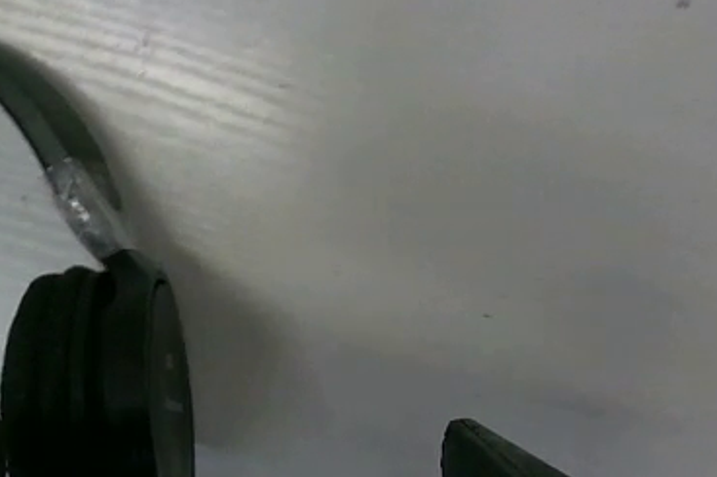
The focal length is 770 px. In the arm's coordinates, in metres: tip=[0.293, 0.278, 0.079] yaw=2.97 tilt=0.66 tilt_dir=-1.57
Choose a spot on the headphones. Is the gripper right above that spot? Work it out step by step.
Headphones: pixel (96, 402)
Spot straight below the gripper: (260, 354)
Offset right in the image ≈ -0.027 m
Offset up in the image ≈ 0.003 m
Image right, in the arm's axes = (cos(yaw), sin(yaw)) = (cos(2.97), sin(2.97)) = (-0.985, 0.171)
Image up, in the arm's axes = (-sin(yaw), cos(yaw)) = (-0.171, -0.985)
Move = offset right × image right + offset up × image up = -0.027 × (-0.985, 0.171) + 0.003 × (-0.171, -0.985) = (0.026, -0.008) m
Target = tip + move = (0.293, 0.278) + (0.026, -0.008) = (0.319, 0.270) m
Length of the move = √(0.026² + (-0.008)²) = 0.027 m
Lined up (within 0.02 m)? 0.027 ≥ 0.02, so no
